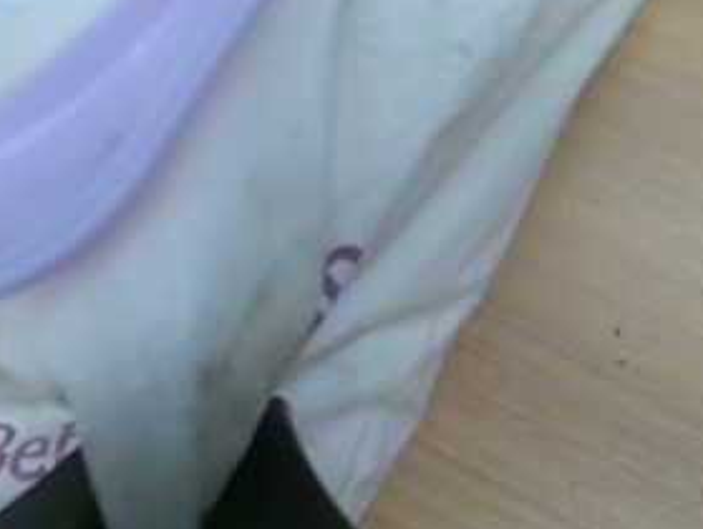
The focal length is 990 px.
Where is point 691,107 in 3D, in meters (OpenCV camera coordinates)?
(0.062, -0.029, 0.181)

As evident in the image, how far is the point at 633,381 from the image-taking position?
0.163 meters

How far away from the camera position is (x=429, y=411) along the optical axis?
0.531 ft

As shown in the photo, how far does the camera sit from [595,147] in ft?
0.587

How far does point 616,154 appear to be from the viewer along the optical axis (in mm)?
178

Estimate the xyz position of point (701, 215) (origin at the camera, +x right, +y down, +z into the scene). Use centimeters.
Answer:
(6.1, -0.9, 17.3)

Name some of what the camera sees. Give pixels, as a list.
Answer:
- white wrapper [323,235]

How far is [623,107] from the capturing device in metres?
0.182

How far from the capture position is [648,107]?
182 mm

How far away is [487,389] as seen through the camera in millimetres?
163

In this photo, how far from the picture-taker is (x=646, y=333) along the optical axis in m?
0.165
